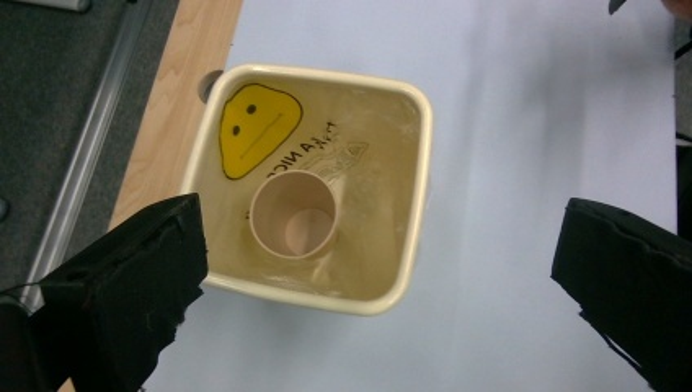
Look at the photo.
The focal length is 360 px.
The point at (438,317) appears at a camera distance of 34.5 cm.
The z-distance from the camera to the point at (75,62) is 122.8 cm.
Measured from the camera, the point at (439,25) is 41.5 cm away.
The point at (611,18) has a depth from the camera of 40.4 cm.
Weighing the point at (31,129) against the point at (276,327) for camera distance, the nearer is the point at (276,327).
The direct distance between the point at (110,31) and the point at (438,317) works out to 147.3 cm.
